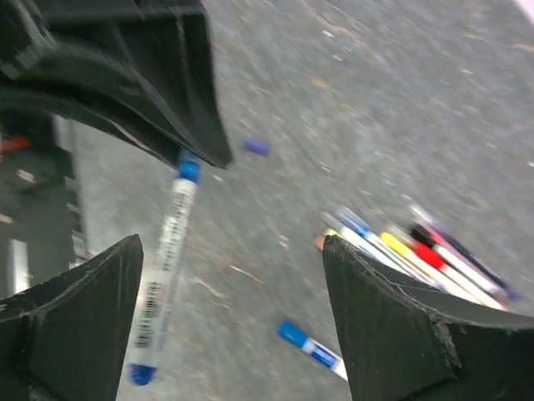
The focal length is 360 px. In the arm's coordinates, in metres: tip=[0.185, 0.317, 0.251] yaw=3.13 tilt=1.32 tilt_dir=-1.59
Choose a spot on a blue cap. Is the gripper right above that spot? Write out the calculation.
Blue cap: at (141, 372)
Going straight down, the gripper lands at: (226, 316)
Offset right in the image ≈ -0.035 m
Offset up in the image ≈ -0.049 m
Image right, in the arm's axes = (cos(yaw), sin(yaw)) = (cos(3.13), sin(3.13)) = (-1.000, 0.012)
Image up, in the arm's axes = (-sin(yaw), cos(yaw)) = (-0.012, -1.000)
Move = offset right × image right + offset up × image up = -0.035 × (-1.000, 0.012) + (-0.049) × (-0.012, -1.000) = (0.036, 0.049) m
Goal = tip + move = (0.185, 0.317) + (0.036, 0.049) = (0.221, 0.366) m
Length of the move = √(0.036² + 0.049²) = 0.061 m
Lined up (within 0.02 m)? 0.061 ≥ 0.02, so no
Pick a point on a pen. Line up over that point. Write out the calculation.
Pen: at (291, 333)
Going straight down, the gripper lands at: (226, 316)
Offset right in the image ≈ 0.064 m
Offset up in the image ≈ -0.017 m
Image right, in the arm's axes = (cos(yaw), sin(yaw)) = (cos(3.13), sin(3.13)) = (-1.000, 0.012)
Image up, in the arm's axes = (-sin(yaw), cos(yaw)) = (-0.012, -1.000)
Move = offset right × image right + offset up × image up = 0.064 × (-1.000, 0.012) + (-0.017) × (-0.012, -1.000) = (-0.064, 0.018) m
Goal = tip + move = (0.185, 0.317) + (-0.064, 0.018) = (0.121, 0.335) m
Length of the move = √((-0.064)² + 0.018²) = 0.066 m
Already lined up (within 0.02 m)? 0.066 ≥ 0.02, so no
